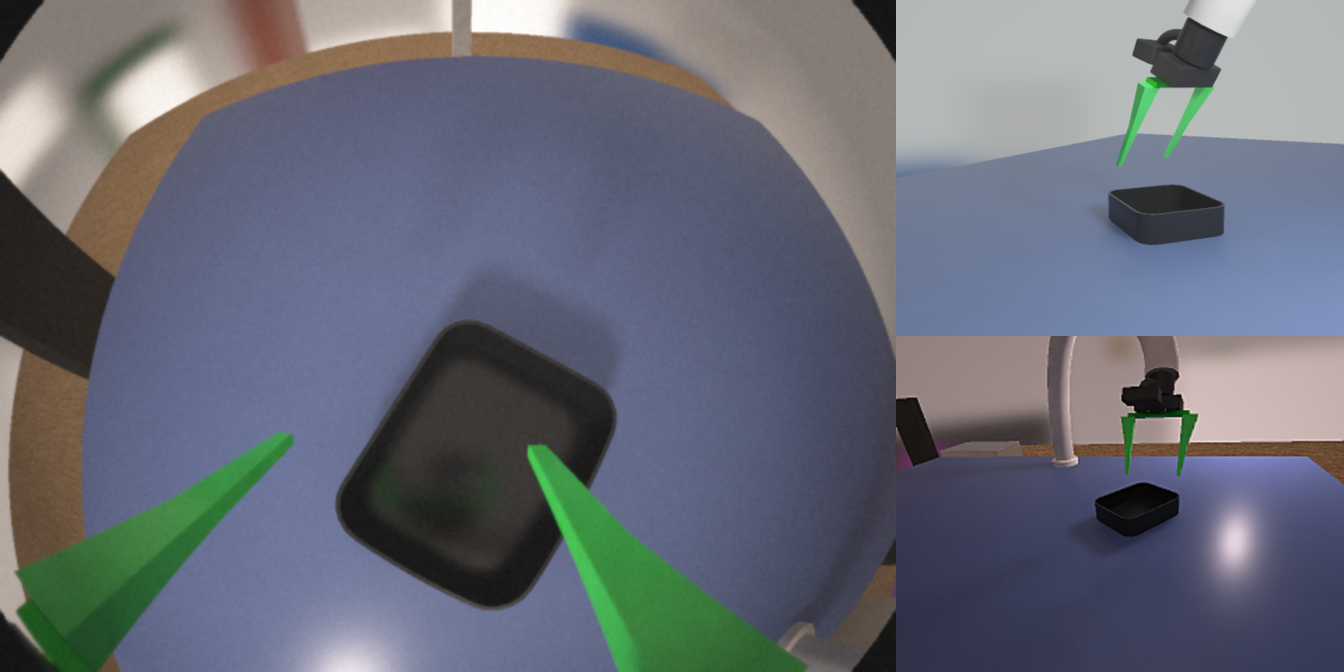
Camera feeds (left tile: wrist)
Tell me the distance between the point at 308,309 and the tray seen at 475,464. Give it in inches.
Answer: 6.9
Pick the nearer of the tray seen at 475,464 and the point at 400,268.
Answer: tray seen at 475,464
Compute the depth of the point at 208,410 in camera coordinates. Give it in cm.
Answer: 21.7
